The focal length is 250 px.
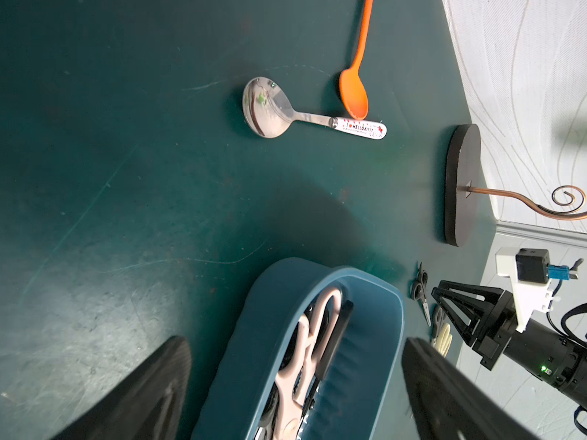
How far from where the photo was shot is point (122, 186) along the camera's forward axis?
133mm

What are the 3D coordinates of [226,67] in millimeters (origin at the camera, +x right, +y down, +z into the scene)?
(-43, -91, 156)

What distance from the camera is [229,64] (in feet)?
0.515

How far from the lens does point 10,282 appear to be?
0.113 metres

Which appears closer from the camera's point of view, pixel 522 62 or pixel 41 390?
pixel 41 390

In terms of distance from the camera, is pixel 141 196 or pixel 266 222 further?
pixel 266 222

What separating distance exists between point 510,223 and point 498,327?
59.3cm

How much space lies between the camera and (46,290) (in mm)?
121

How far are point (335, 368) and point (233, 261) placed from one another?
17.2cm

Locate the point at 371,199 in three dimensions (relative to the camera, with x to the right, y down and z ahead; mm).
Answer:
(90, -22, 285)

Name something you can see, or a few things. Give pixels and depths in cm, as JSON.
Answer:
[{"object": "steel spoon", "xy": [272, 108], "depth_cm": 16.4}]

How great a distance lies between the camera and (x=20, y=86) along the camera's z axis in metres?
0.104

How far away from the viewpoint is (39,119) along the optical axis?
0.109 meters

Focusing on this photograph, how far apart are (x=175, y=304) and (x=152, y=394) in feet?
0.317

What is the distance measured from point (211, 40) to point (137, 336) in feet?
0.565

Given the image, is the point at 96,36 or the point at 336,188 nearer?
the point at 96,36

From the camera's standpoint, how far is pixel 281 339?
0.136 m

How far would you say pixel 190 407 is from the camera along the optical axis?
180 mm
